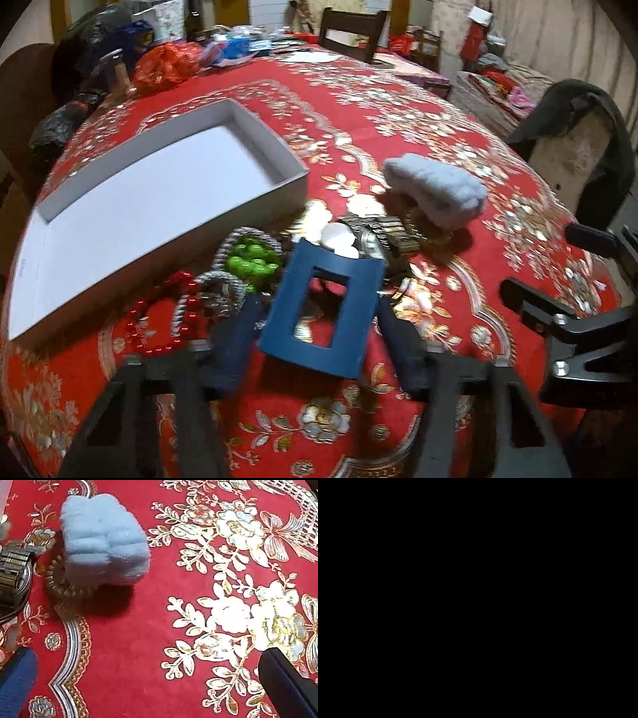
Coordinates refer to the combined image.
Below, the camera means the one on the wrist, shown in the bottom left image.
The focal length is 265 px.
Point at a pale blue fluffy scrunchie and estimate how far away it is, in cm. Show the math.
Position in the image: (103, 543)
Edge pixels: (63, 544), (146, 537)
Size in pixels = √((146 - 63)² + (544 - 537)²) = 83 px
True size ≈ 5.0 cm
Depth = focal length · true size / size in pixels = 265 · 5.0 / 83 = 16.0 cm
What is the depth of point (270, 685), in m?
0.097
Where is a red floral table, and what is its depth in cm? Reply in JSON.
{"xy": [185, 614], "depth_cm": 17.7}
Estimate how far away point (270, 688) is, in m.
0.097
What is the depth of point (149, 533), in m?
0.221
